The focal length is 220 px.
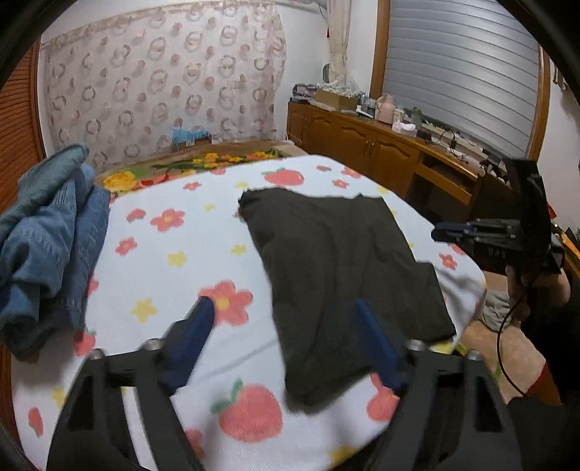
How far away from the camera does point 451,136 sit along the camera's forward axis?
1078 mm

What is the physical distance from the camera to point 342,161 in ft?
5.398

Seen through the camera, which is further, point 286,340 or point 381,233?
point 381,233

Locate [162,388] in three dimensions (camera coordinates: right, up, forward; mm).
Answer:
(-38, -45, 51)

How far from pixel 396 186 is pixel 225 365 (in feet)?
4.768

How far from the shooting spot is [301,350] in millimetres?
157

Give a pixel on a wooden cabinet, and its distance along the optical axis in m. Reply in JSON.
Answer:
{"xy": [381, 152], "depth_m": 1.311}

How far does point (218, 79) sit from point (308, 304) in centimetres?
209.4

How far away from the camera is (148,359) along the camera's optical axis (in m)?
0.061

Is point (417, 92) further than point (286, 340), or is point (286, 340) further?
point (417, 92)

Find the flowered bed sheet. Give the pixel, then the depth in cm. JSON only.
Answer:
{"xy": [174, 254], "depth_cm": 24.4}

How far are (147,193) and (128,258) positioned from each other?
167 millimetres

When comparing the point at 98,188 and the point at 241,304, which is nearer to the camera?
the point at 241,304

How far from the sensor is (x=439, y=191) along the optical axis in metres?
1.206

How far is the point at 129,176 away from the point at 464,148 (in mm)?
2076

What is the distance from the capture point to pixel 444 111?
110.9 cm

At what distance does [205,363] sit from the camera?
6.12 inches

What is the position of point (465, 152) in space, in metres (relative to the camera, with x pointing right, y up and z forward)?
(1.221, 0.620, 1.052)

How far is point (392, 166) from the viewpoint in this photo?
4.184 ft
